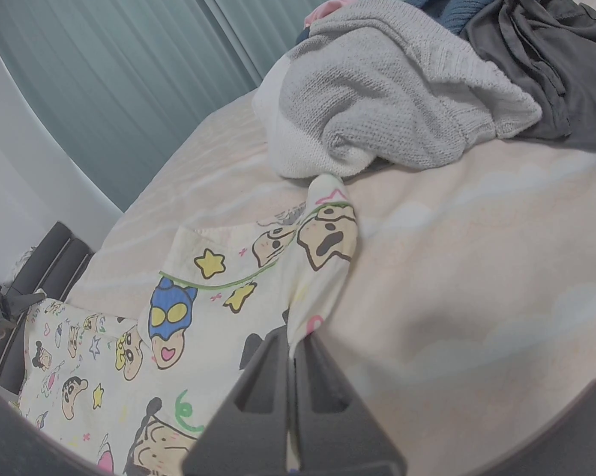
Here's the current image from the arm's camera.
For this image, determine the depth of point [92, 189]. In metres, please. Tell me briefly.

1.389 meters or so.

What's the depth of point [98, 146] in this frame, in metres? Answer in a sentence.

I'd say 1.209 meters.

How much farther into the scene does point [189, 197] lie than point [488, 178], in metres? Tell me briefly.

0.187 meters more distance.

